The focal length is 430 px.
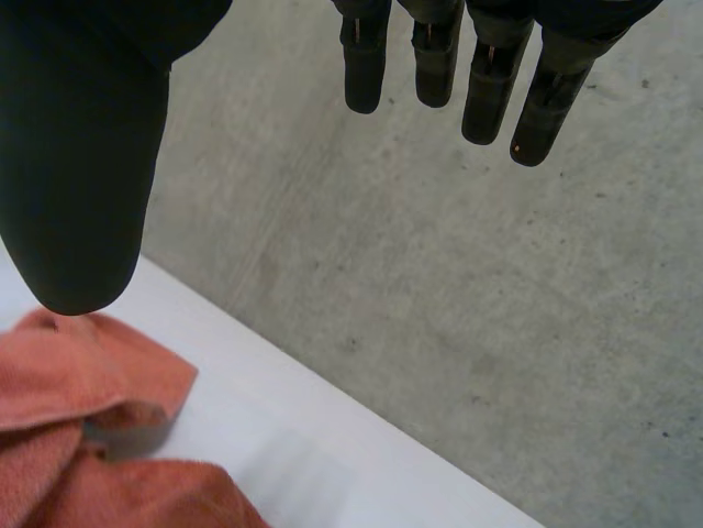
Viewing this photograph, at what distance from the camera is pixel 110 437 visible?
0.415m

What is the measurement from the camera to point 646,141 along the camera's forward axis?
568 millimetres

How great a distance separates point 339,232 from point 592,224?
1.178ft

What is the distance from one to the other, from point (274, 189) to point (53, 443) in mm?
455

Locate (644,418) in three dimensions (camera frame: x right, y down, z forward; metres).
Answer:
(0.409, 0.218, 0.590)

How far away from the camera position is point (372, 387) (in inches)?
26.84

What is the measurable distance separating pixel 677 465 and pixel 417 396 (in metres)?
0.357

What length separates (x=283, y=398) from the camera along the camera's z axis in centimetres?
58.8

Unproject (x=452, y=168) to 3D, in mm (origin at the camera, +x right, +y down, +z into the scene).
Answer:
(152, -133, 630)

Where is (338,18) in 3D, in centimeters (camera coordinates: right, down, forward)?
(-1.3, -36.9, 65.6)

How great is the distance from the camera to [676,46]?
1.811ft

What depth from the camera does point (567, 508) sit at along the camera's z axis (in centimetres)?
62.2

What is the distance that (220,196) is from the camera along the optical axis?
72.2 centimetres

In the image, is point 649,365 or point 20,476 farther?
point 649,365

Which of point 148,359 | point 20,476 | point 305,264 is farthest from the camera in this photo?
point 305,264

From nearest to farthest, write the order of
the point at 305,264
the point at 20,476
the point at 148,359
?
the point at 20,476, the point at 148,359, the point at 305,264

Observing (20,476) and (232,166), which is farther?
(232,166)

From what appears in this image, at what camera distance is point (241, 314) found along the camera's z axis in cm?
72.8

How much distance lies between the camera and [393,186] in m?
0.653

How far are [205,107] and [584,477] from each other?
0.814 metres

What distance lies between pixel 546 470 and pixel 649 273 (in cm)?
31.5

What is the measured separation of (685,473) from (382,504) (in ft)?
1.393
